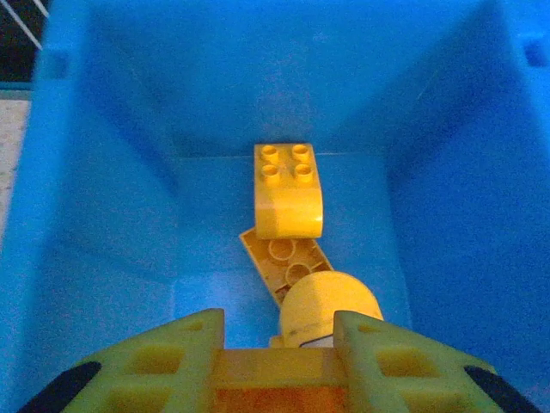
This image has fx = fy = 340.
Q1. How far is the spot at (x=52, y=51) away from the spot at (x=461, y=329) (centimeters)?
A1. 17.4

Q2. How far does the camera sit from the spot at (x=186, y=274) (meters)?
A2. 0.184

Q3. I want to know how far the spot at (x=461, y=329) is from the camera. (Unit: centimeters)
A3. 13.3

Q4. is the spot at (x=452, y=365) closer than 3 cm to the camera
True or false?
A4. False.

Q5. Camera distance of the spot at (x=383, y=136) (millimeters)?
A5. 186

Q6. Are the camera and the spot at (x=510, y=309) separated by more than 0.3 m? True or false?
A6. False.

